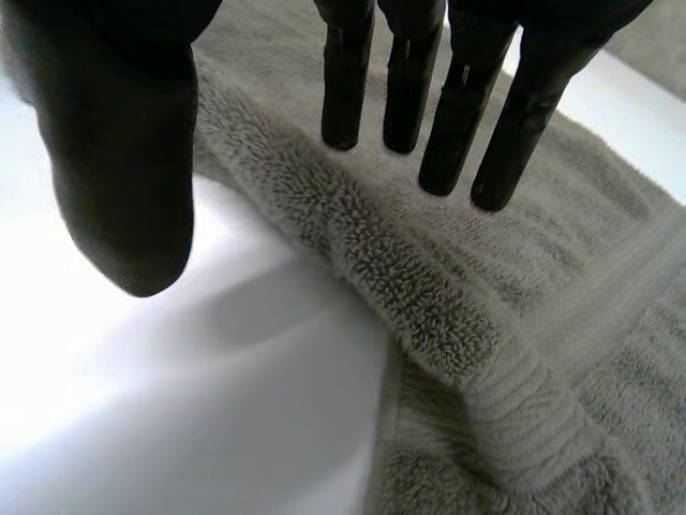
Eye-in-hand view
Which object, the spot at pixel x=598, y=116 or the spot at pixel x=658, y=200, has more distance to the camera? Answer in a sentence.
I'd go with the spot at pixel x=598, y=116.
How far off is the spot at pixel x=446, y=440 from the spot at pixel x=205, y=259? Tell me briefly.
Best guess: 12 cm.
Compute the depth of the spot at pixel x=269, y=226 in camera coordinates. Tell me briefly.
Approximately 19 cm.
